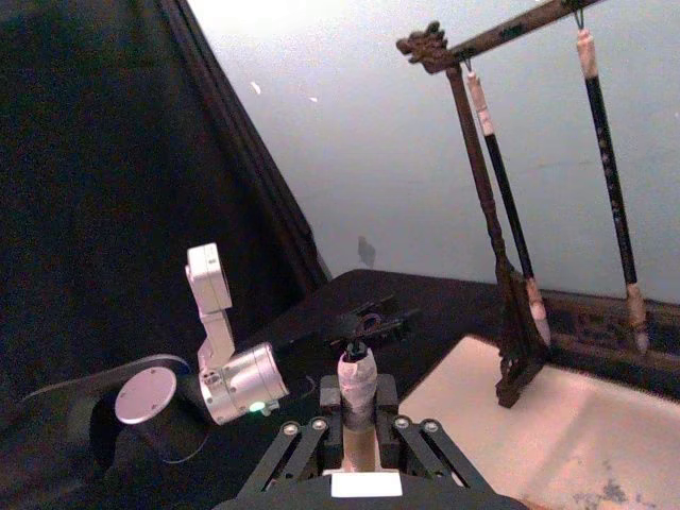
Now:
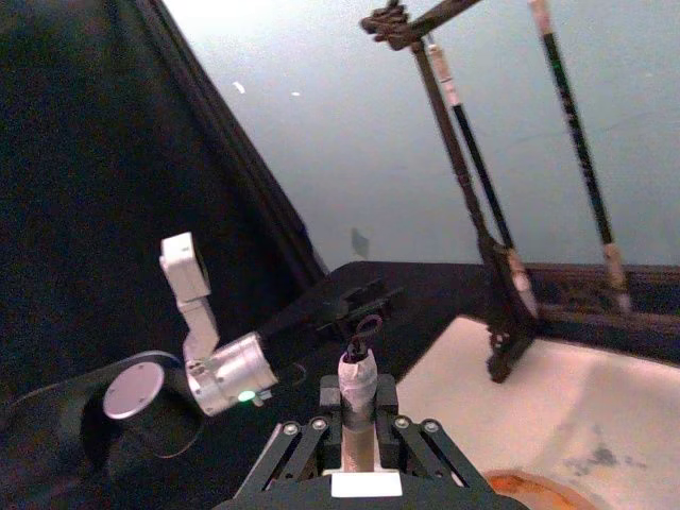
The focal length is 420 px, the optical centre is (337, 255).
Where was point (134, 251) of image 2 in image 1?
[140, 245]
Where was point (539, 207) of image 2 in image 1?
[553, 233]
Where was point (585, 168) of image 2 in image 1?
[616, 209]
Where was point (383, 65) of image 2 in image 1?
[406, 80]
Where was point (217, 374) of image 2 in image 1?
[230, 384]
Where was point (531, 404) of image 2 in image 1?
[540, 432]
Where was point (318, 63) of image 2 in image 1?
[339, 71]
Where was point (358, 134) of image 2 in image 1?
[375, 145]
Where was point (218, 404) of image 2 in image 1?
[228, 413]
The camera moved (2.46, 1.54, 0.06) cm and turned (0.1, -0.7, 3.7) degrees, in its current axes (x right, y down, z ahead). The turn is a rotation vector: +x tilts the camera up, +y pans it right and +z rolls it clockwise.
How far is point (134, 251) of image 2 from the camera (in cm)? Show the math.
Same point in image 1: (140, 245)
Lens distortion: small
With the camera's turn undone = (140, 245) rotated by (-0.1, 0.7, -3.7) degrees = (146, 258)
Disparity in x = 146 - 134 = 12 px
Pixels from centre = 146 - 337 = -191 px
Depth = (focal length * move right - pixels from centre * move ahead) / disparity = (420 * 2.46 - (-191) * 0.06) / 12 = (1033.2 - (-11.46)) / 12 = 1044.66 / 12 = 87.1 cm
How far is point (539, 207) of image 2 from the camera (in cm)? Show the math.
Same point in image 1: (553, 233)
Lens distortion: small
With the camera's turn undone = (553, 233) rotated by (-0.1, 0.7, -3.7) degrees = (558, 219)
Disparity in x = 558 - 539 = 19 px
Pixels from centre = 558 - 337 = 221 px
Depth = (focal length * move right - pixels from centre * move ahead) / disparity = (420 * 2.46 - 221 * 0.06) / 19 = (1033.2 - 13.26) / 19 = 1019.94 / 19 = 53.7 cm
